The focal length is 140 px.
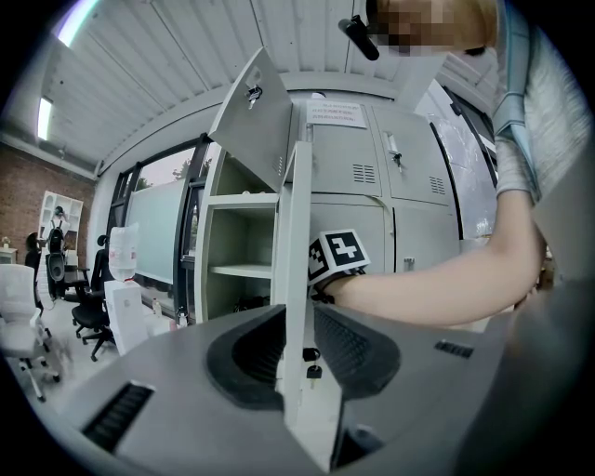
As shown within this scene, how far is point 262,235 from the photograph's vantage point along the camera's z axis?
734 millimetres

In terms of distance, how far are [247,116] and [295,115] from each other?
12.32 inches

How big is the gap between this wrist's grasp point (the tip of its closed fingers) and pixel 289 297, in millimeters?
35

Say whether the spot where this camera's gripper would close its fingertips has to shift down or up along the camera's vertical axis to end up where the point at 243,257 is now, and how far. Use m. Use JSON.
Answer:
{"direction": "down", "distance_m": 0.055}

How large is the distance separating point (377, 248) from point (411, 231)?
0.413 ft

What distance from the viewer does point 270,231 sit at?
73.2 centimetres

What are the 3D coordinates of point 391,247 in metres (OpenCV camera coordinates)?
(0.265, 0.032, 0.355)

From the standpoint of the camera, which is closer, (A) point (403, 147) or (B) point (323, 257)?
(B) point (323, 257)

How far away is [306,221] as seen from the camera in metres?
0.15

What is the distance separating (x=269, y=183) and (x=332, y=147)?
24.3 cm

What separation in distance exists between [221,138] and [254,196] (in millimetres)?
229

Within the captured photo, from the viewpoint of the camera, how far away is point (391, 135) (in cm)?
39.5

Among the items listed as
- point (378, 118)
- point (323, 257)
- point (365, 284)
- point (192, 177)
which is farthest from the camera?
point (192, 177)

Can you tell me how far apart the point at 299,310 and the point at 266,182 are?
31.6 centimetres

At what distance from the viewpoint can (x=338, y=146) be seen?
0.40 metres

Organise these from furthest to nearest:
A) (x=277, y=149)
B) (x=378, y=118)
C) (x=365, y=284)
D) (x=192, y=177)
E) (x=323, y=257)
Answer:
(x=192, y=177)
(x=378, y=118)
(x=277, y=149)
(x=323, y=257)
(x=365, y=284)

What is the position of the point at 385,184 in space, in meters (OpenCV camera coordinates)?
(0.268, -0.161, 0.378)

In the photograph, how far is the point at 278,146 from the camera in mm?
365

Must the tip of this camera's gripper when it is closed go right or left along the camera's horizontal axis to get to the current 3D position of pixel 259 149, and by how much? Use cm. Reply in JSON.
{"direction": "left", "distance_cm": 9.5}

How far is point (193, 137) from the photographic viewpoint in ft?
4.54

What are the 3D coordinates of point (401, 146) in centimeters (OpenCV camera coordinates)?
(37.0, -32.6, 38.7)

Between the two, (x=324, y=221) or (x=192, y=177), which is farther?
(x=192, y=177)

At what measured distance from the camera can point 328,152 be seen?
401mm

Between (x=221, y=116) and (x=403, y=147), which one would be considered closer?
(x=221, y=116)

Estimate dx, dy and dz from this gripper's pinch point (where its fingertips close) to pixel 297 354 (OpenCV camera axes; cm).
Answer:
(-0.9, 8.0, 2.1)

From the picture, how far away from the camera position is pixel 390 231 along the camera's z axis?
14.12 inches

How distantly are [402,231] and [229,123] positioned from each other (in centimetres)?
48.6
